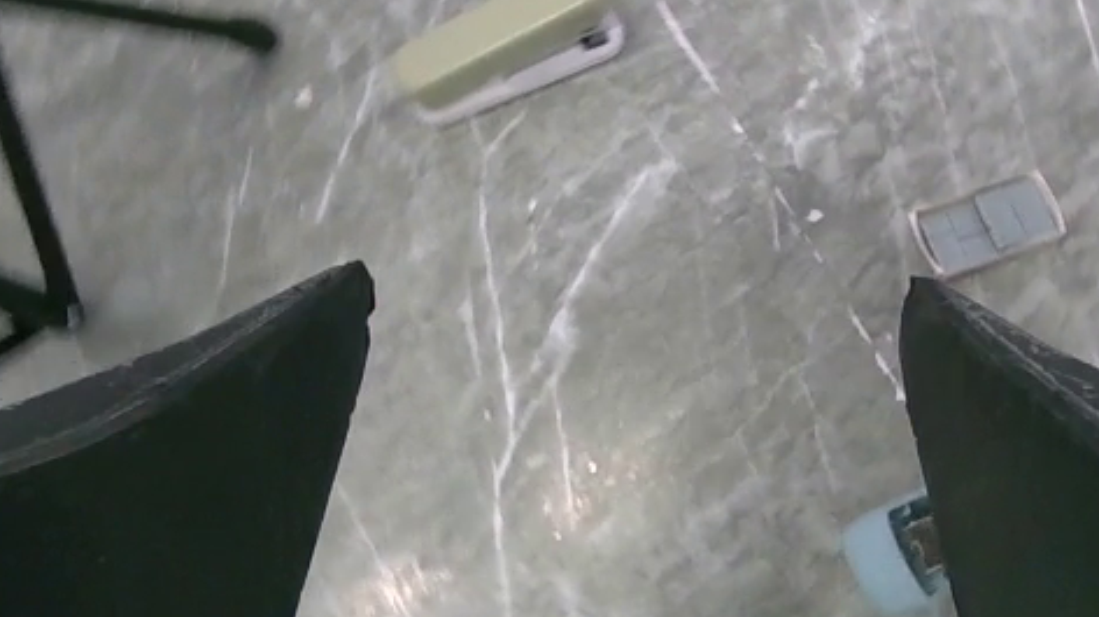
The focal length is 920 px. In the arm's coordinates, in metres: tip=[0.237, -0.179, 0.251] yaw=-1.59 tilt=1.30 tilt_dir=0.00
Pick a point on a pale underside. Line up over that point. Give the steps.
Pale underside: at (506, 38)
Spot straight below the gripper: (708, 470)
Gap right in the picture ≈ -0.086 m
Gap up in the picture ≈ 0.178 m
Picture right, in the arm's axes = (cos(yaw), sin(yaw)) = (cos(-1.59), sin(-1.59)) = (-0.019, -1.000)
Picture up, in the arm's axes = (-sin(yaw), cos(yaw)) = (1.000, -0.019)
Move = gap right × picture right + gap up × picture up = -0.086 × (-0.019, -1.000) + 0.178 × (1.000, -0.019) = (0.180, 0.083) m
Goal = tip + move = (0.237, -0.179) + (0.180, 0.083) = (0.417, -0.096) m
Length of the move = √(0.180² + 0.083²) = 0.198 m
Lined up to begin with (within 0.02 m)? 0.198 ≥ 0.02, so no
